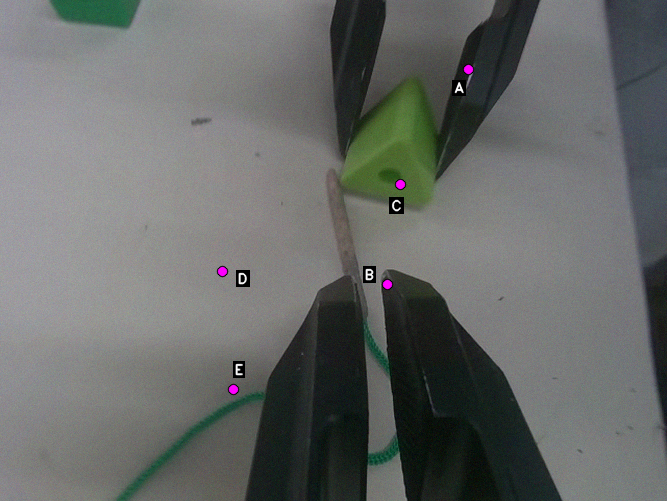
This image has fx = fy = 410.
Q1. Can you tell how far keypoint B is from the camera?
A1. 9.2 centimeters

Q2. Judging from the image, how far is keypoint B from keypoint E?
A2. 5.5 centimeters

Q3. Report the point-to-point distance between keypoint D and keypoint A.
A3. 9.9 centimeters

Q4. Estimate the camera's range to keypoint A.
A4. 12.7 centimeters

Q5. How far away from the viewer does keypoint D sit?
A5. 12.8 centimeters

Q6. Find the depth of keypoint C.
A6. 13.0 centimeters

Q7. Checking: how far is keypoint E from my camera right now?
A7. 11.4 centimeters

